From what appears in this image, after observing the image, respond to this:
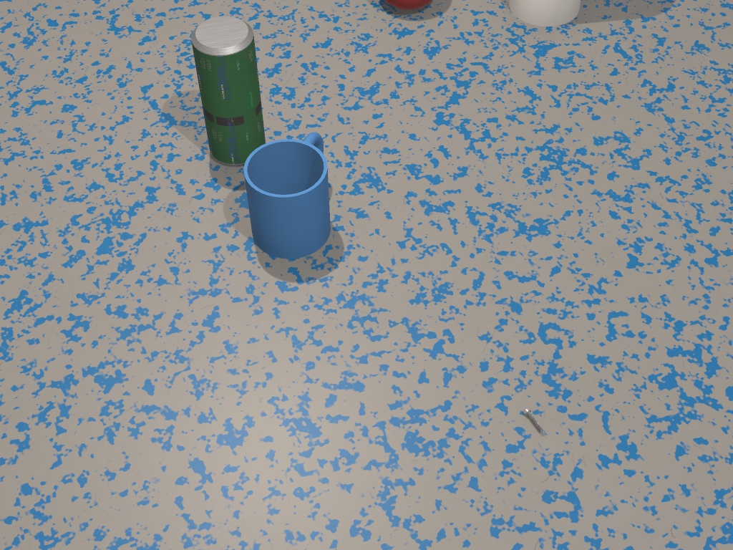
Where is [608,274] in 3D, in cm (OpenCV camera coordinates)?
(20.5, 0.0, 87.4)

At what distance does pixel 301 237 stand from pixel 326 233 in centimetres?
3.2

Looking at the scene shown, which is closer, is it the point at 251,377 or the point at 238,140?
the point at 251,377

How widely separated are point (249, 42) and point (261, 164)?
103mm

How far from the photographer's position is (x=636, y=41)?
107.9 centimetres

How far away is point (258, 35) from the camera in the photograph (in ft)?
3.58

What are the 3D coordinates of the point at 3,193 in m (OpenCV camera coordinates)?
(-0.331, -0.074, 0.942)

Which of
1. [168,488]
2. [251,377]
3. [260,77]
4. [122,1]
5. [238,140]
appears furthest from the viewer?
[122,1]

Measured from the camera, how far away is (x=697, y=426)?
77.7 cm

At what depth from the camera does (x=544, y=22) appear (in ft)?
3.59

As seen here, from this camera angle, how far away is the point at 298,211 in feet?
2.78

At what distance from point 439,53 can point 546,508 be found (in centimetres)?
52.1

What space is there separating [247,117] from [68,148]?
188 mm

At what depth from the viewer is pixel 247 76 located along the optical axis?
891 mm

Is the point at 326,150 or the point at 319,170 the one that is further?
the point at 326,150

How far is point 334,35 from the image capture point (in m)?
1.09

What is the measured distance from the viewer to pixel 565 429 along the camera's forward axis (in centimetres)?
77.6
